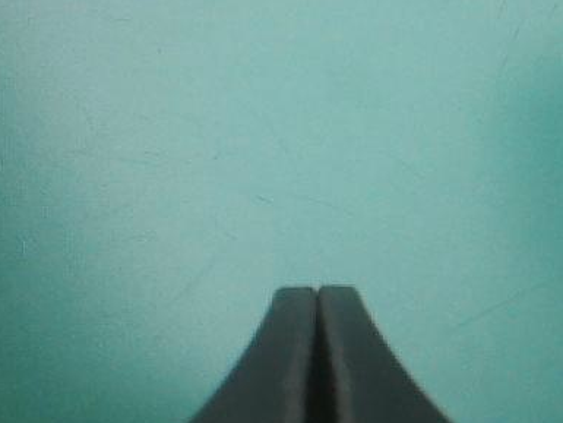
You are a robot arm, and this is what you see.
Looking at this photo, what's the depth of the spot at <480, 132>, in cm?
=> Approximately 39.0 centimetres.
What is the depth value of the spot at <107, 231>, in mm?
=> Maybe 349 millimetres.
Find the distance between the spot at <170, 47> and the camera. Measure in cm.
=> Around 37.6 centimetres.
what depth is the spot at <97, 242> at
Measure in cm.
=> The camera is 34.7 centimetres from the spot at <97, 242>.
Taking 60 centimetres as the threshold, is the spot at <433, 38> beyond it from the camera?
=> No
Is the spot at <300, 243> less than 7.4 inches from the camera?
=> No
